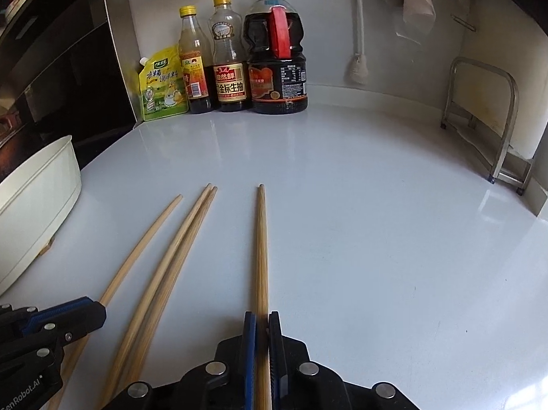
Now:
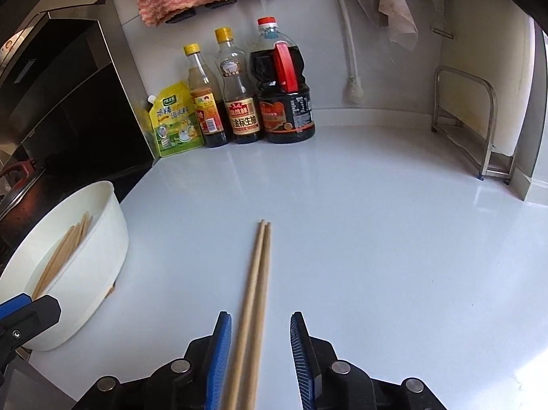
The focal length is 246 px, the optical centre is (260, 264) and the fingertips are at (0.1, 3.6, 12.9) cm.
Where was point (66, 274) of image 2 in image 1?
out of view
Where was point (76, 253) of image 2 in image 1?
[11, 204]
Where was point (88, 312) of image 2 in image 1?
[18, 268]
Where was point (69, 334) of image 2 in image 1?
[1, 289]
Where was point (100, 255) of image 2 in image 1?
[36, 209]
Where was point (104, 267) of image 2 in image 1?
[39, 222]
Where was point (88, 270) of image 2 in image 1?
[20, 223]
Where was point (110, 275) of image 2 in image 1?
[46, 232]
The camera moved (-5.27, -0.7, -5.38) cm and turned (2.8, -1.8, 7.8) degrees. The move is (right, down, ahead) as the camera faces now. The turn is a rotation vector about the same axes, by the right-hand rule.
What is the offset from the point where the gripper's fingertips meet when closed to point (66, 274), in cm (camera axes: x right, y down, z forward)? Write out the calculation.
In image 1: out of view, so can't triangulate
Depth ≈ 18.5 cm
Right of the camera ≈ -18.9 cm
Down from the camera ≈ 1.0 cm
Offset = (right, down, depth) − fingertips = (-18.9, 1.0, 18.5) − (0.1, 3.6, 12.9) = (-19.0, -2.6, 5.6) cm
Is that point where the fingertips would close? no
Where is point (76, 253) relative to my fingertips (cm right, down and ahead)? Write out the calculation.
In image 1: (11, 204)
Lens distortion: too large to triangulate
Depth ≈ 19.3 cm
Right of the camera ≈ -18.1 cm
Down from the camera ≈ -1.2 cm
Offset = (right, down, depth) − fingertips = (-18.1, -1.2, 19.3) − (0.1, 3.6, 12.9) = (-18.2, -4.8, 6.4) cm
Is that point where the fingertips would close? no
